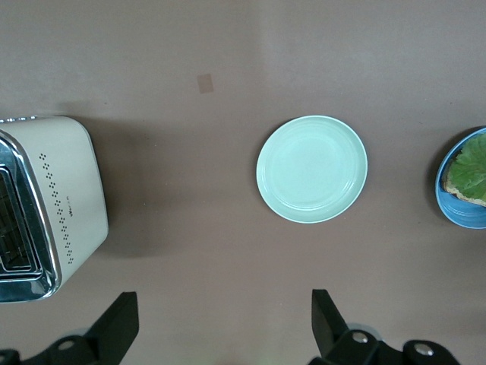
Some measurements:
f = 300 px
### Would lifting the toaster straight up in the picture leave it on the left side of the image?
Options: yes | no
yes

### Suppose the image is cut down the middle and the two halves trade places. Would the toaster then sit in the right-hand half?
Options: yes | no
yes

